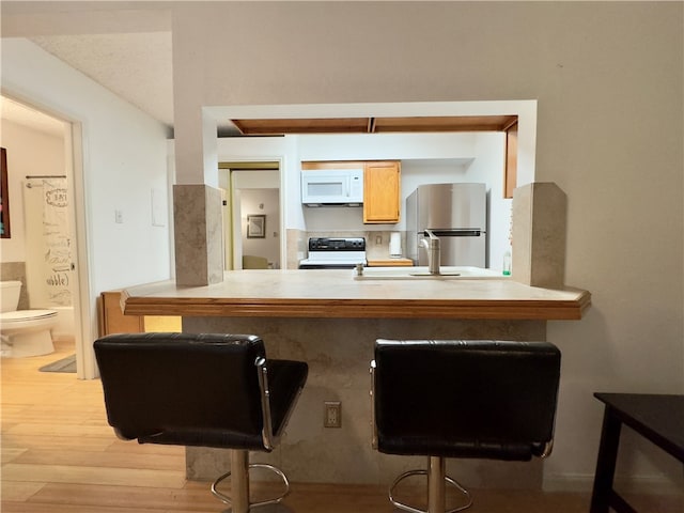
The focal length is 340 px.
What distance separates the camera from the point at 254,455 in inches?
61.9

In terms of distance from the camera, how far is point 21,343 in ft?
10.5

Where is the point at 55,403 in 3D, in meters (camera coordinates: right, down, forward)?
(-1.99, 1.02, 2.37)

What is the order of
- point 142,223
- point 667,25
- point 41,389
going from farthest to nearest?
1. point 142,223
2. point 41,389
3. point 667,25

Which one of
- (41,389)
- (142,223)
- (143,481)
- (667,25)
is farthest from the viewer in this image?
(142,223)

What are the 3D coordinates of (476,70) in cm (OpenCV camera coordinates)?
(55, -77, 140)

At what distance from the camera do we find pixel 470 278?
5.53 ft

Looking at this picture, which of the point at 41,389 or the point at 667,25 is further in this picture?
the point at 41,389

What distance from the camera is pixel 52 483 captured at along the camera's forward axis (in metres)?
1.60

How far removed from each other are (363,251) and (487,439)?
332cm

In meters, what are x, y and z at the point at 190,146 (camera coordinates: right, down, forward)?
(-0.65, -0.47, 1.46)

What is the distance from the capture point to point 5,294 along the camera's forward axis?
3.30 m

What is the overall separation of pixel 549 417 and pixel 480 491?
93 cm

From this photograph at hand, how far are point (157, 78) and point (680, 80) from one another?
3169mm

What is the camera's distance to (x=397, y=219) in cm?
414

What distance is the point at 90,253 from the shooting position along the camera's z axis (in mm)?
2684

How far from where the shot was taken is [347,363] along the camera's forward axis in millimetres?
1512

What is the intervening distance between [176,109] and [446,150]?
3.23 metres

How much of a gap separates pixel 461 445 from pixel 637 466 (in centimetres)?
120

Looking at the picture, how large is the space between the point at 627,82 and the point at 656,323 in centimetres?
99

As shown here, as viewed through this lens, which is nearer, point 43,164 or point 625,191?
point 625,191

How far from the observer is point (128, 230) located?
124 inches
